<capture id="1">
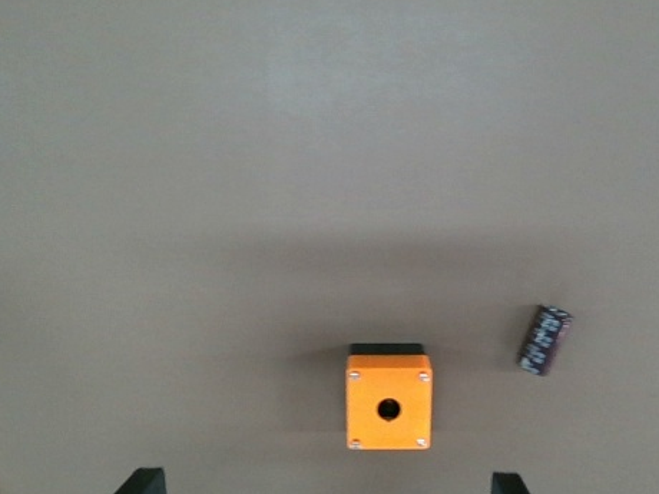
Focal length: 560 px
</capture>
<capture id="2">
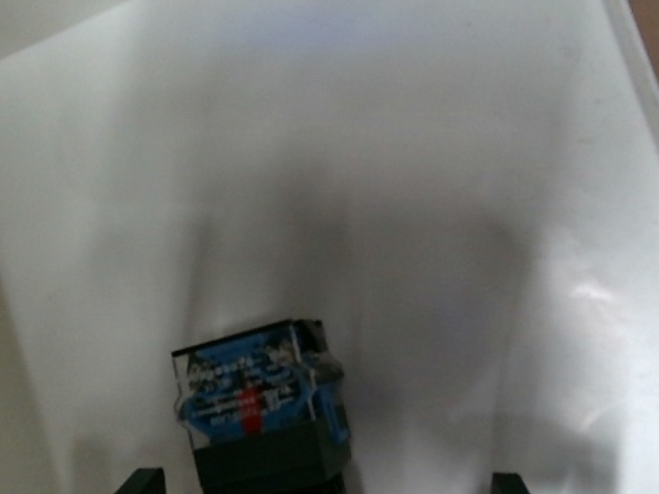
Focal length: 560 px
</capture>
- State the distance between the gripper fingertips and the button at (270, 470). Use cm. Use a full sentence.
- The distance from the fingertips to the button at (270, 470) is 3.9 cm.
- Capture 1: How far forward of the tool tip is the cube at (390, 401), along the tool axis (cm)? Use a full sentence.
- Measured along the approach axis, the fingertips are short of the cube at (390, 401) by 33.2 cm.
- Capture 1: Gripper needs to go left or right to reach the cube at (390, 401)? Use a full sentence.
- Measured against the claw, the cube at (390, 401) lies right.
